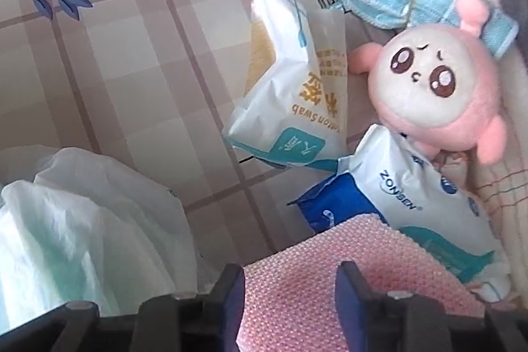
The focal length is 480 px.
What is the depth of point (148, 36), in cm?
28.7
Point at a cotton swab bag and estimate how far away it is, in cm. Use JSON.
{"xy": [294, 98], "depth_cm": 27.4}
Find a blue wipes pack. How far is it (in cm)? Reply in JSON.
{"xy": [415, 201], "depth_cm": 25.8}
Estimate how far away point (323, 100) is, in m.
0.286
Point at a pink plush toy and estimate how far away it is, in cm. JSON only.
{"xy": [428, 98], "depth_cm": 30.1}
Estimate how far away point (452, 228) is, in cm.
26.6
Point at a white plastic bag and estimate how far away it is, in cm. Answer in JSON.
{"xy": [44, 239], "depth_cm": 14.9}
